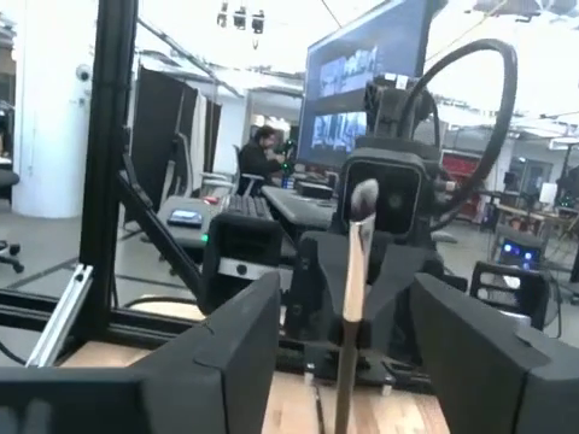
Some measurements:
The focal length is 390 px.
How far into the scene is the spot at pixel (5,88), counting from the camera? Roughly is fine. Spell it out. Four hundred fourteen centimetres.
How far would I have to move to get from the spot at pixel (44,285) to the spot at pixel (226,53) in a straight line? Roughly is fine. Spell it out. Three hundred forty-nine centimetres.
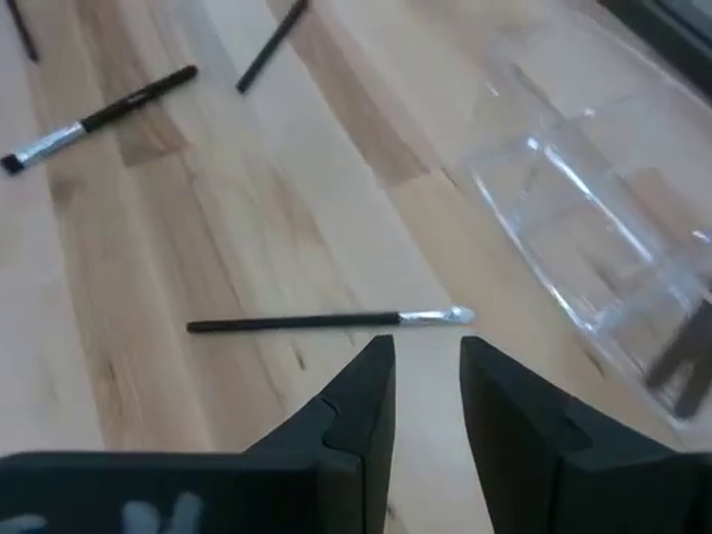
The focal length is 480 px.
How far into the scene is the spot at pixel (282,346), counting from the camera? Roughly is fine. Spell it out. Twenty-four centimetres.
How far would I have to move to get from the spot at pixel (282,346) to the spot at pixel (203,365) in a straight line? Roughly is fine. Spell it out. Four centimetres.
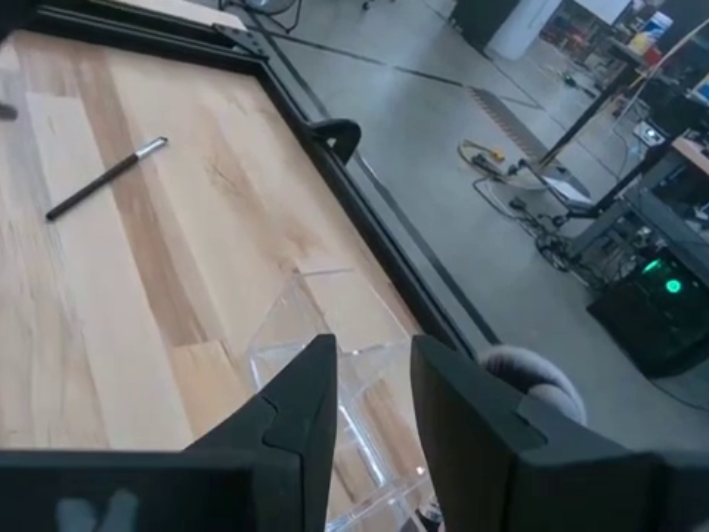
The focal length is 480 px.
How far into the scene is the spot at pixel (110,59), counting from the camera? Roughly is fine. Spell it out. Forty-seven centimetres.
How far would I have to move to get from the spot at pixel (504,206) to the spot at pixel (581,251) in a straight line? Roughly is fine. Spell it out. Fifty-one centimetres.
